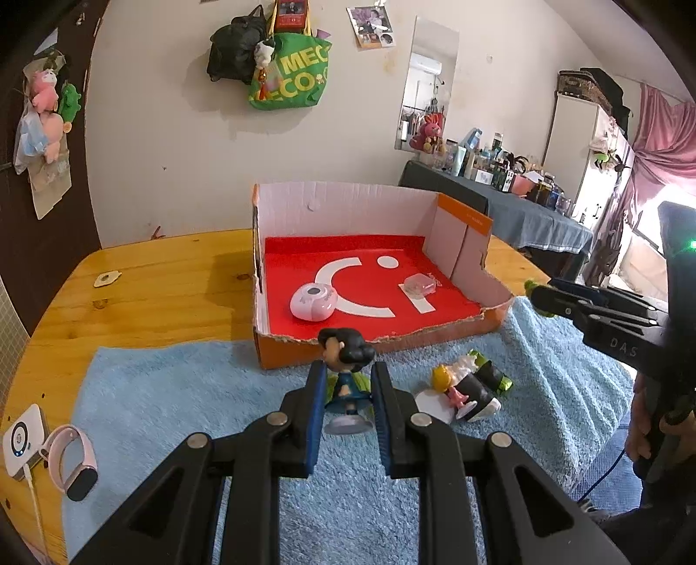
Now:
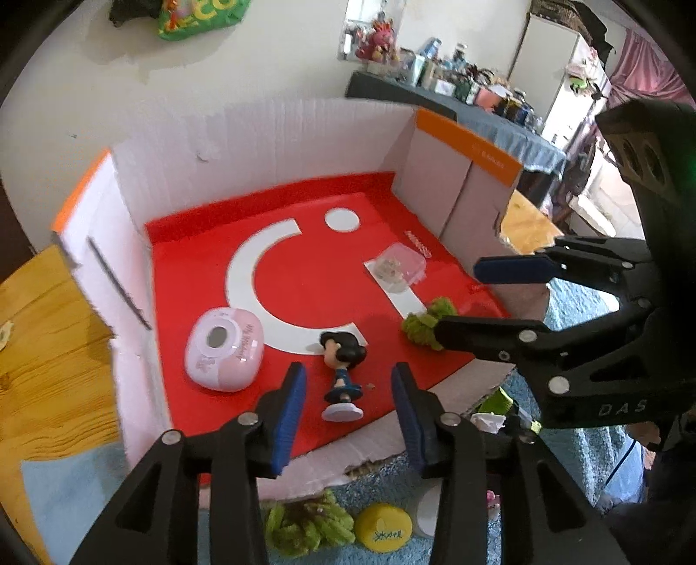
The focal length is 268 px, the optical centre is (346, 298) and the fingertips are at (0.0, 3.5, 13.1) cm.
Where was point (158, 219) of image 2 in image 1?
[275, 237]
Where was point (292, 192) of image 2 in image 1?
[359, 241]
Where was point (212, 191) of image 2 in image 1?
[311, 229]
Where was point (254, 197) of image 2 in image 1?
[336, 238]
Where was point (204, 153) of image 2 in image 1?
[311, 205]
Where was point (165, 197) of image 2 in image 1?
[282, 224]
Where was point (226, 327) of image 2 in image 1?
[319, 288]
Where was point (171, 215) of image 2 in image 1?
[283, 237]
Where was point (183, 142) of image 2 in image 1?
[301, 195]
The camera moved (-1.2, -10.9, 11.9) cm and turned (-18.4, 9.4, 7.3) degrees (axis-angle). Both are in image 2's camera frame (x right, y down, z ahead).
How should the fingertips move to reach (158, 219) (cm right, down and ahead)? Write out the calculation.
Match in image 1: (275, 237)
Lens distortion: too large to triangulate
Depth ≈ 18.1 cm
Right of the camera ≈ -16.1 cm
Down from the camera ≈ -6.8 cm
Offset = (right, down, depth) − fingertips = (-16.1, -6.8, 18.1) − (0.0, 3.5, 13.1) = (-16.1, -10.3, 5.0) cm
Between the fingers? no
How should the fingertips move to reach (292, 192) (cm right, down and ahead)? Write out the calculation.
Match in image 1: (359, 241)
Lens distortion: too large to triangulate
Depth ≈ 23.5 cm
Right of the camera ≈ -5.1 cm
Down from the camera ≈ -10.1 cm
Offset = (right, down, depth) − fingertips = (-5.1, -10.1, 23.5) − (0.0, 3.5, 13.1) = (-5.1, -13.6, 10.4) cm
Between the fingers? no
